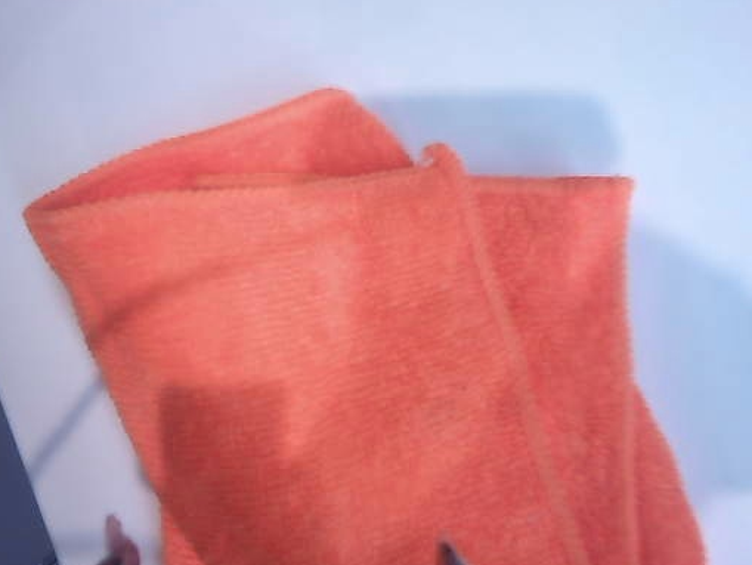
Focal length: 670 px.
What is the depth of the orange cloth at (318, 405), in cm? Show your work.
Real size ≈ 13.6 cm
Opposite edges: (133, 443), (628, 344)
Size in the image = √((628 - 133)² + (443 - 344)²) = 505 px
Depth = focal length · real size / size in the image = 670 · 13.6 / 505 = 18.0 cm
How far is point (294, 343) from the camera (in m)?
0.168
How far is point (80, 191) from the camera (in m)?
0.191
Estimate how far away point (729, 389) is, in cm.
20.2
